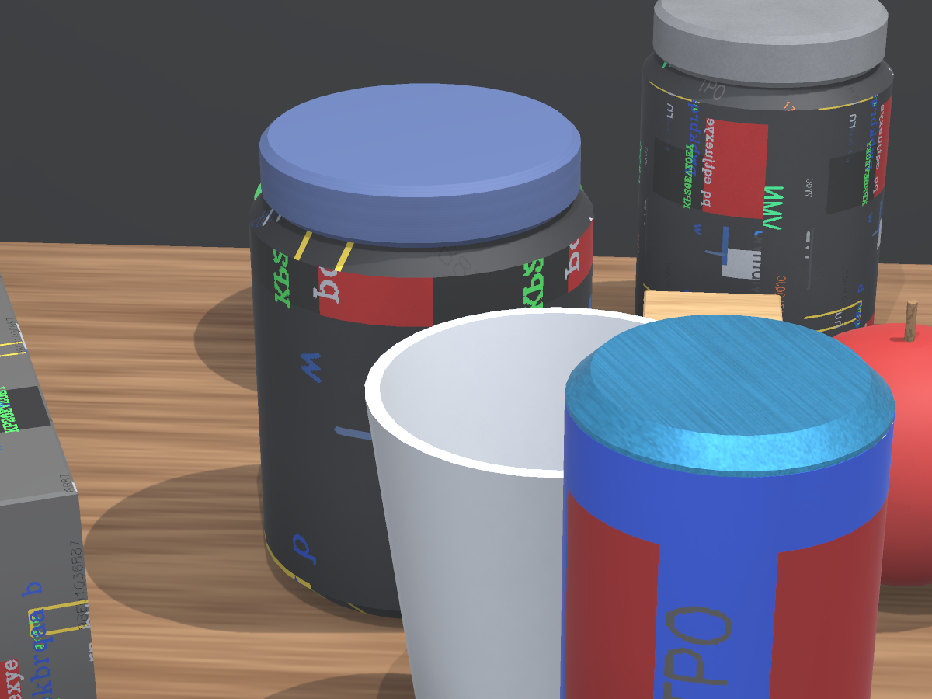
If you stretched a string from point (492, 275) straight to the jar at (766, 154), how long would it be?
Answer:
Measured point to point, point (492, 275) and the jar at (766, 154) are 15.0 centimeters apart.
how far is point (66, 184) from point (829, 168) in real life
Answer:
The straight-line distance between point (829, 168) and point (66, 184) is 53.2 centimeters.
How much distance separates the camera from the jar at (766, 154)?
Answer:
From the viewpoint of this photo, the jar at (766, 154) is 61.9 centimeters away.
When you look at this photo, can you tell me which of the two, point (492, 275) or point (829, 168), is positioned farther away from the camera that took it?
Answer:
Of point (492, 275) and point (829, 168), the camera is farther from point (829, 168).
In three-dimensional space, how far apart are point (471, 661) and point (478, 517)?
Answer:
Point (471, 661) and point (478, 517) sit about 3.6 centimeters from each other.
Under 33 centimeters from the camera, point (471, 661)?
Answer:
No.
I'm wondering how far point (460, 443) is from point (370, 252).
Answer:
The distance of point (370, 252) from point (460, 443) is about 5.1 centimeters.
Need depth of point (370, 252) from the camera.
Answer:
Looking through the camera, point (370, 252) is about 49.6 centimeters away.
